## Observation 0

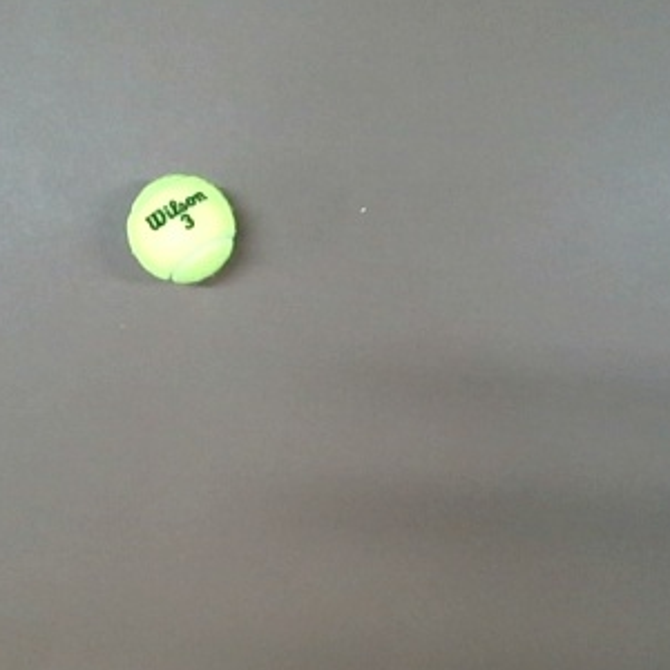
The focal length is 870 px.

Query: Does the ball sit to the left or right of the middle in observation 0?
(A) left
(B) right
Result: (A)
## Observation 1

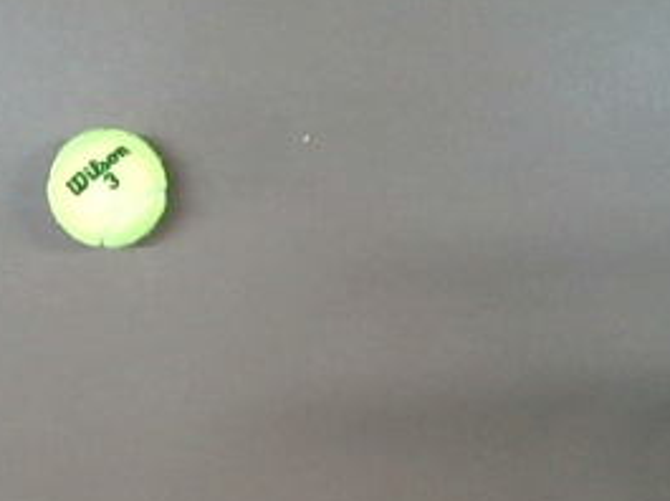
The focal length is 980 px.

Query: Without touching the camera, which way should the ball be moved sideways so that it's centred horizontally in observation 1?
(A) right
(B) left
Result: (A)
